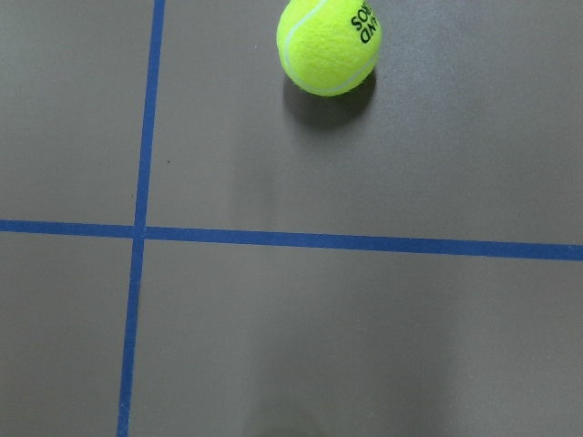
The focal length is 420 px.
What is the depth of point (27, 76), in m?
0.368
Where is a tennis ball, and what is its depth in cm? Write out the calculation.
Pixel: (329, 38)
Endpoints: (278, 48), (379, 48)
Apparent span = 379 - 278 = 101 px
Physical span: about 6.4 cm
Distance from the camera = focal length * physical span / apparent span = 420 * 6.4 / 101 = 26.6 cm
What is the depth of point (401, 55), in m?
0.300
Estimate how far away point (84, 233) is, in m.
0.345
